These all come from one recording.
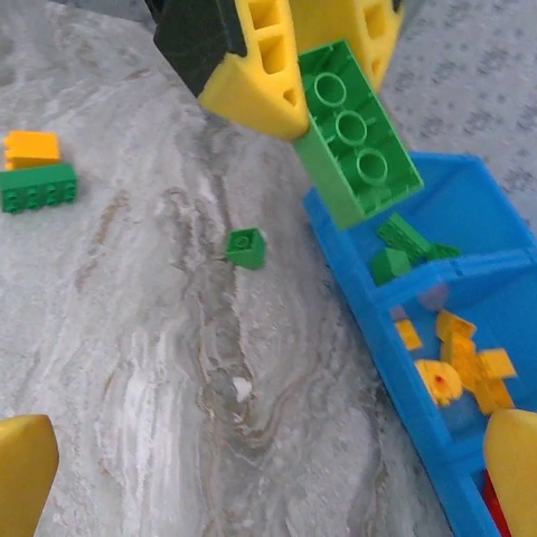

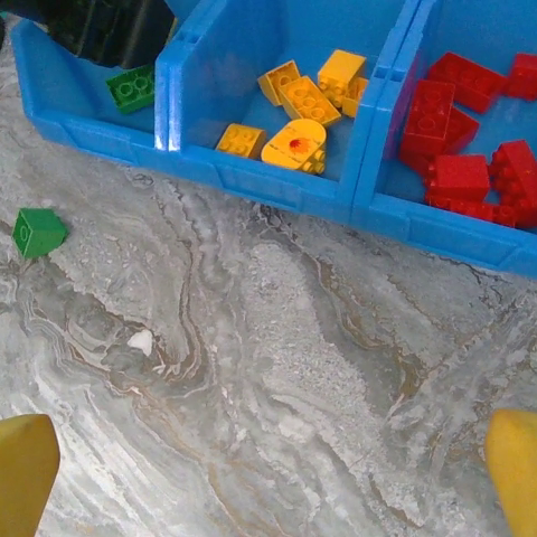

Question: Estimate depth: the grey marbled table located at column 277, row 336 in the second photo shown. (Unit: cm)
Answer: It's roughly 32.8 cm from the lens.

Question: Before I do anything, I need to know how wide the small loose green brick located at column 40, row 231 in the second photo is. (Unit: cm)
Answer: It's about 4.9 cm across.

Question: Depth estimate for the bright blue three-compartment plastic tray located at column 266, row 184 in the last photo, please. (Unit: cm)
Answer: Looks like 33.5 cm.

